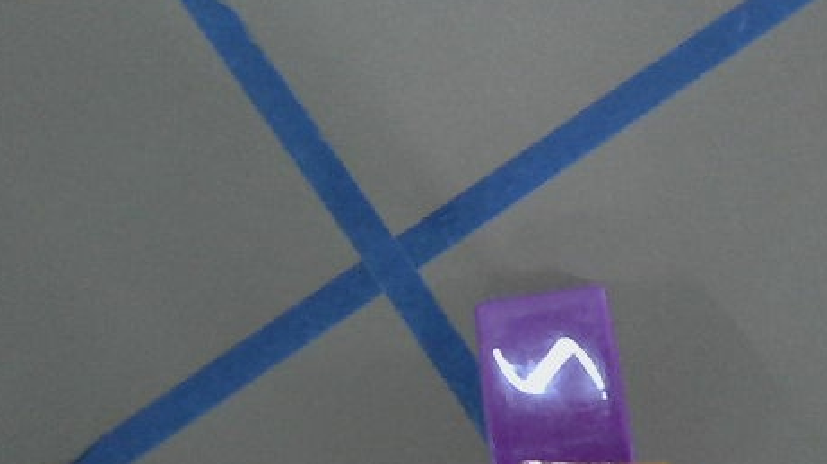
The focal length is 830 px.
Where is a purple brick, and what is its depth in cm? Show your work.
Pixel: (546, 348)
Opposite edges: (488, 434), (626, 416)
Span in pixels = √((626 - 488)² + (434 - 416)²) = 139 px
True span ≈ 3.1 cm
Depth = focal length × true span / span in pixels = 830 × 3.1 / 139 = 18.5 cm
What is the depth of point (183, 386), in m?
0.21
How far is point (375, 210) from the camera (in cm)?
21.4
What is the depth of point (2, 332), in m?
0.21
